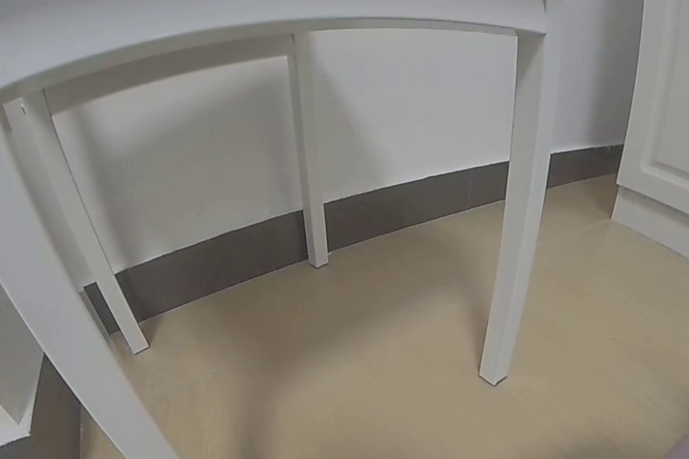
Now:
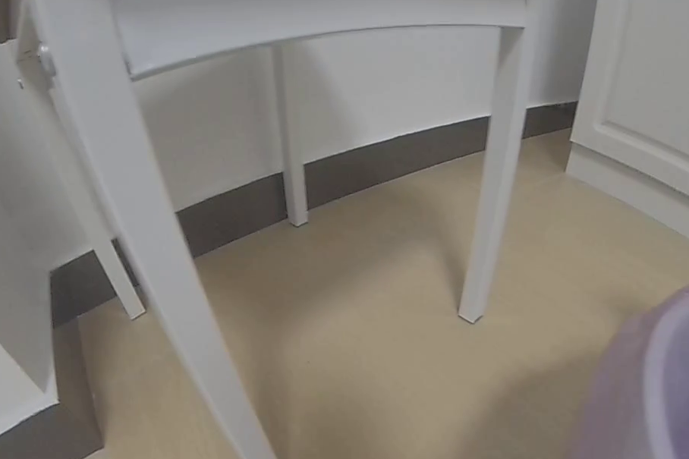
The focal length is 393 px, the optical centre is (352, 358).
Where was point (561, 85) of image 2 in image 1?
[608, 126]
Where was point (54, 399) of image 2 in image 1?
[26, 431]
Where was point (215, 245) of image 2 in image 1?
[227, 283]
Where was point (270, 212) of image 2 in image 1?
[289, 251]
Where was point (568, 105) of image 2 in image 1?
[615, 148]
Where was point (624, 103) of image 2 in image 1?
[672, 141]
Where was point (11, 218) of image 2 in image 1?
hidden
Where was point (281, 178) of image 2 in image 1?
[301, 217]
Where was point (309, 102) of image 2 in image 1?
[333, 137]
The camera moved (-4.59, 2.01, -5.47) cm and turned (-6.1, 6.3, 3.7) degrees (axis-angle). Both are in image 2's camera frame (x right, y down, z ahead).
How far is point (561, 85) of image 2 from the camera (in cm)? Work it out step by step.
In image 1: (608, 126)
Lens distortion: too large to triangulate
Depth by eye ≈ 93.9 cm
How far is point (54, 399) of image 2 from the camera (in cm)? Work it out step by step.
In image 1: (26, 431)
Lens distortion: too large to triangulate
Depth by eye ≈ 33.7 cm
